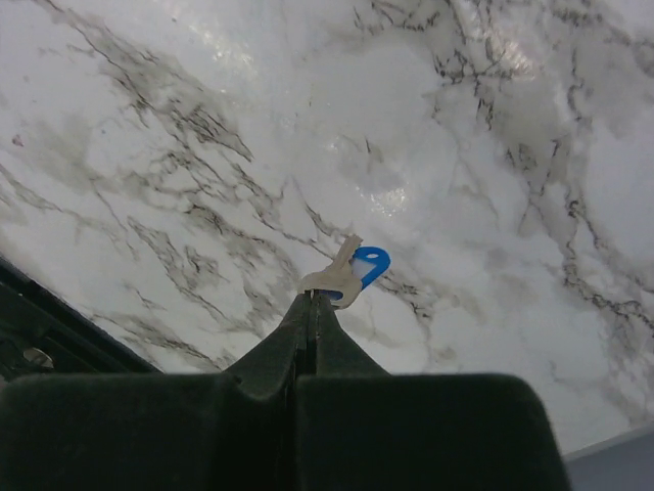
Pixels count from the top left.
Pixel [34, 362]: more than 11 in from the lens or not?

yes

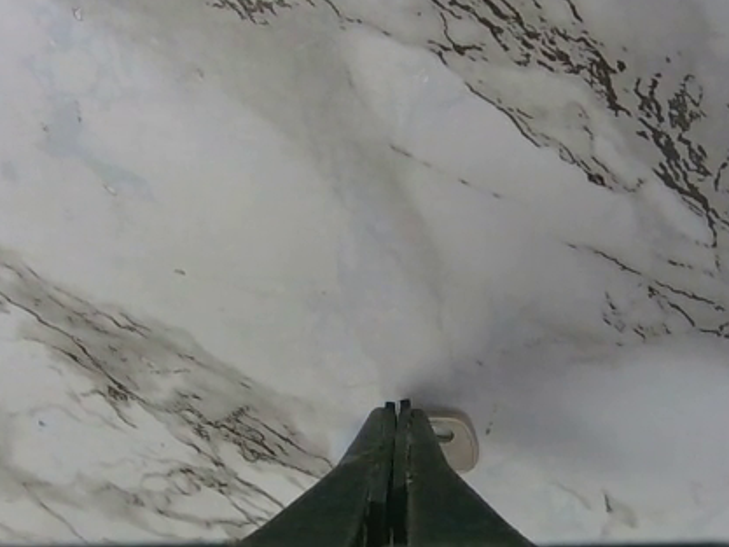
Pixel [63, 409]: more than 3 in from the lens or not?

yes

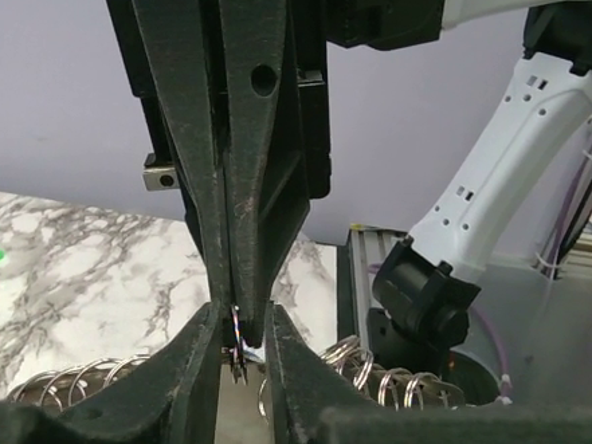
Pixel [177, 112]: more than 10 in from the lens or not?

no

